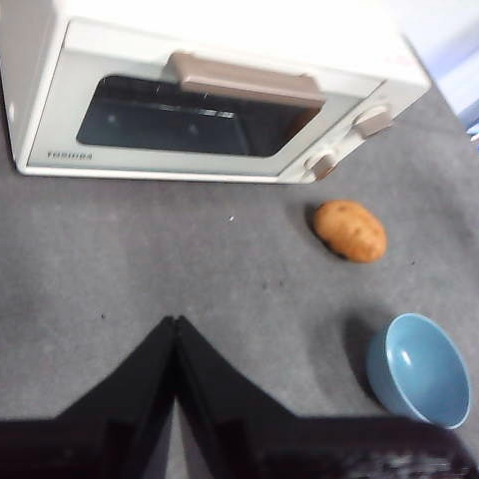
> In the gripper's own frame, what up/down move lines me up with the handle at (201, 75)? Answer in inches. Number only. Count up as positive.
2.7
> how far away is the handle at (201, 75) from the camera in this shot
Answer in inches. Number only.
12.5
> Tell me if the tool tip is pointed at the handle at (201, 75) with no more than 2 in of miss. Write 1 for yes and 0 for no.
0
